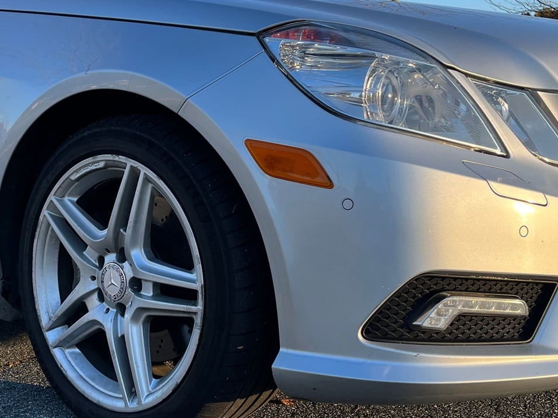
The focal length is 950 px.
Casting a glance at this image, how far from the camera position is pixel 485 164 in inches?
79.3

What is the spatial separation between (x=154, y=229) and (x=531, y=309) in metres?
0.91

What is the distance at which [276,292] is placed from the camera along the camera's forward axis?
6.78 feet

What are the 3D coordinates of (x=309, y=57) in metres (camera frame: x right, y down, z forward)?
(0.07, -0.33, 2.09)

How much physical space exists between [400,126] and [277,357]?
0.56 m

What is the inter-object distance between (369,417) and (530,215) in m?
0.84

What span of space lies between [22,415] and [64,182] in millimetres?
639

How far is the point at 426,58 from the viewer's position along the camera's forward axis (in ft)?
6.85

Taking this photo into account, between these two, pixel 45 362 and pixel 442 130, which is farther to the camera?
pixel 45 362

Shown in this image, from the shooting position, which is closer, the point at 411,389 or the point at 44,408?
the point at 411,389

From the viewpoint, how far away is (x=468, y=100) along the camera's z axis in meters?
2.07

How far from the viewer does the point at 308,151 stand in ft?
6.55

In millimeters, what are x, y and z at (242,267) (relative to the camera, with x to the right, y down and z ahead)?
(-81, 127, 2089)

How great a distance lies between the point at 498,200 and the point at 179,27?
83 centimetres

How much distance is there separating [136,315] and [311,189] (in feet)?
2.01

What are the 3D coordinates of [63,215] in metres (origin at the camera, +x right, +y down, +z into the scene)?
(-0.56, 0.02, 2.44)

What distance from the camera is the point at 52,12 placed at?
248cm

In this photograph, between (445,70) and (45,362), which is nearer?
(445,70)

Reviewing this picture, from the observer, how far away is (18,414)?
2.50m

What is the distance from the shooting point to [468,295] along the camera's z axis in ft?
6.72

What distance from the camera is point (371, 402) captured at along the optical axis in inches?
81.3
